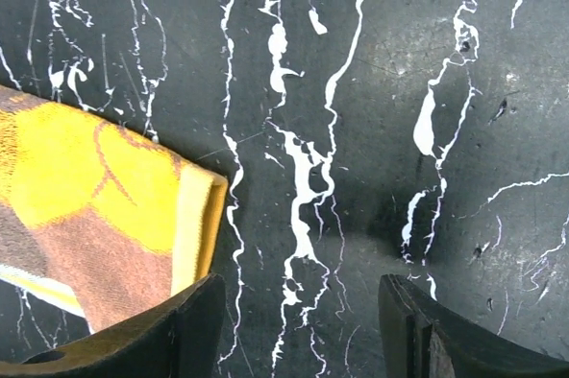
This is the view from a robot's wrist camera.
what sideways move puts the gripper in line with the brown-and-yellow towel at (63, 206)?
A: 14 centimeters left
B: 14 centimeters right
A
Please estimate how far the brown-and-yellow towel lies ahead of the gripper tips along its pointing axis.
A: 8 centimeters
B: 13 centimeters
A
